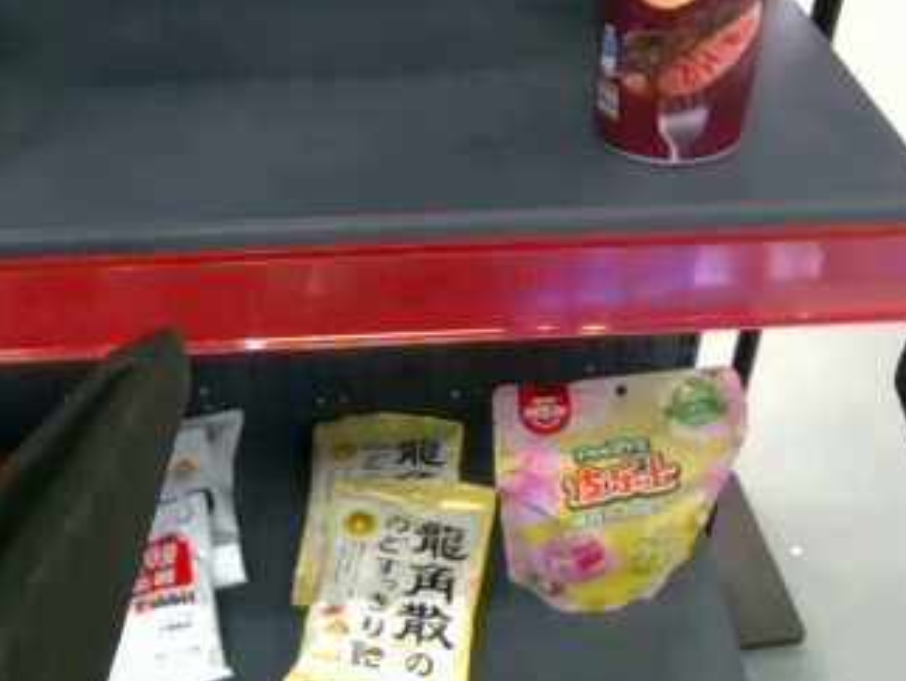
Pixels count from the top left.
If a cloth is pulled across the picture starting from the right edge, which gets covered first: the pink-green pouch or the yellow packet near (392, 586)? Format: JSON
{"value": "the pink-green pouch"}
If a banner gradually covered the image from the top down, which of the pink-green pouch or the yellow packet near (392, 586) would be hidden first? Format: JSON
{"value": "the pink-green pouch"}
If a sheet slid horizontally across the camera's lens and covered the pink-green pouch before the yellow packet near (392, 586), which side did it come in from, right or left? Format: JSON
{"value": "right"}
